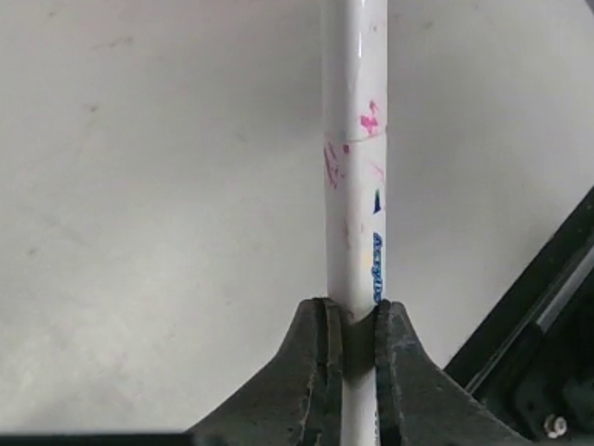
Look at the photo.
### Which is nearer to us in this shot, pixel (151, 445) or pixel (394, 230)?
pixel (151, 445)

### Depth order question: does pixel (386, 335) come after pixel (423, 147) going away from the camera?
no

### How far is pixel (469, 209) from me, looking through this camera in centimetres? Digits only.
41.4

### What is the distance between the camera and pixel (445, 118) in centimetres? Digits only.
42.6

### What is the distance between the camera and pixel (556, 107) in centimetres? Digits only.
49.2

